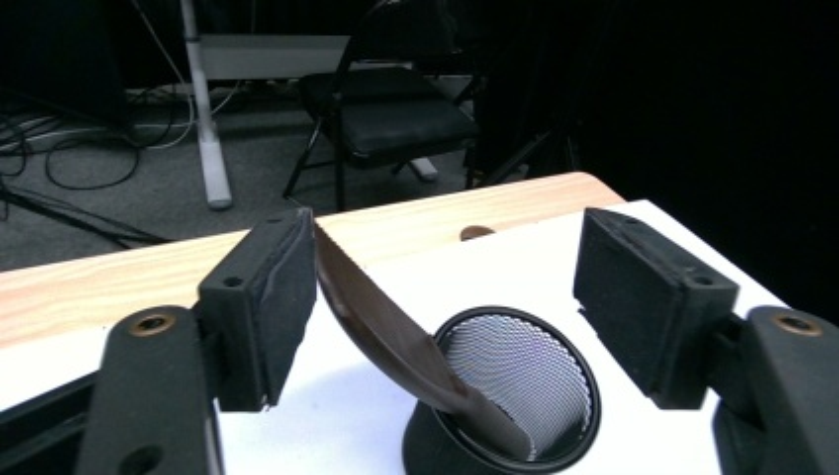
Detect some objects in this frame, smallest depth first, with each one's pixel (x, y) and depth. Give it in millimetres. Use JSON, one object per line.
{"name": "black mesh cup", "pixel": [521, 363], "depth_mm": 259}
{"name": "white paper sheet", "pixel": [335, 412], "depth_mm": 286}

